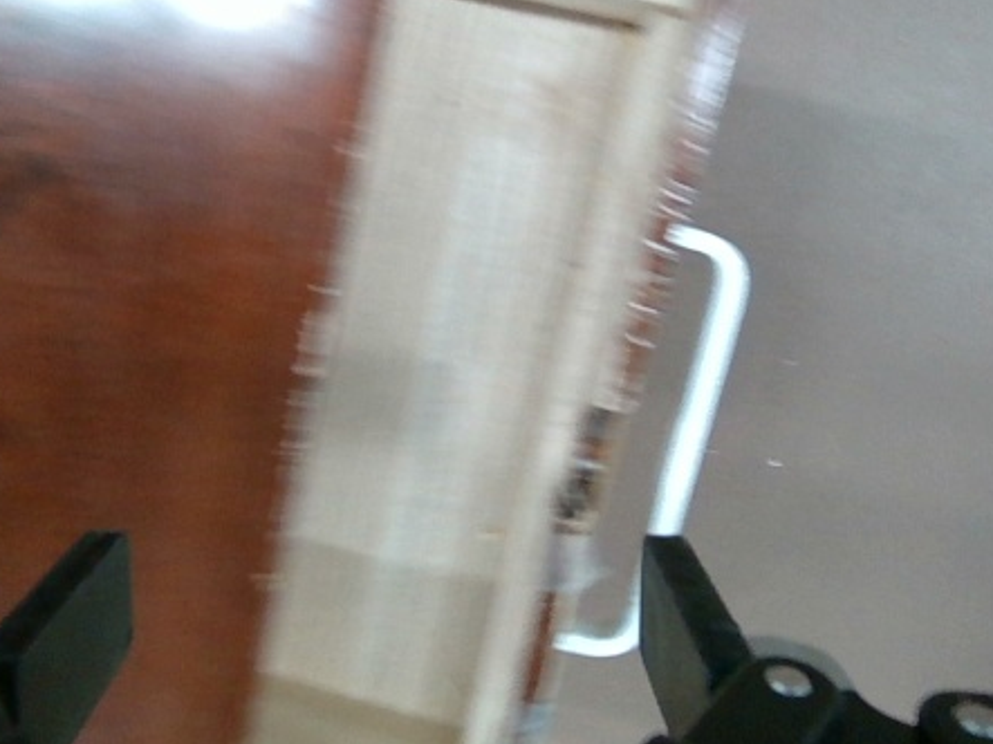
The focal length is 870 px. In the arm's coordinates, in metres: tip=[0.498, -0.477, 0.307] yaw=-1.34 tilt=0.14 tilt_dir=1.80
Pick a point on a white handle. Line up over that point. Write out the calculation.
White handle: at (709, 382)
Going straight down, the gripper lands at: (482, 362)
Gap right in the image ≈ 0.109 m
Gap up in the image ≈ -0.036 m
Image right, in the arm's axes = (cos(yaw), sin(yaw)) = (cos(-1.34), sin(-1.34)) = (0.229, -0.973)
Image up, in the arm's axes = (-sin(yaw), cos(yaw)) = (0.973, 0.229)
Move = gap right × image right + gap up × image up = 0.109 × (0.229, -0.973) + (-0.036) × (0.973, 0.229) = (-0.010, -0.114) m
New position = tip + move = (0.498, -0.477) + (-0.010, -0.114) = (0.488, -0.591) m
Distance to move = √((-0.010)² + (-0.114)²) = 0.114 m
Lined up to begin with (within 0.02 m)? 0.114 ≥ 0.02, so no
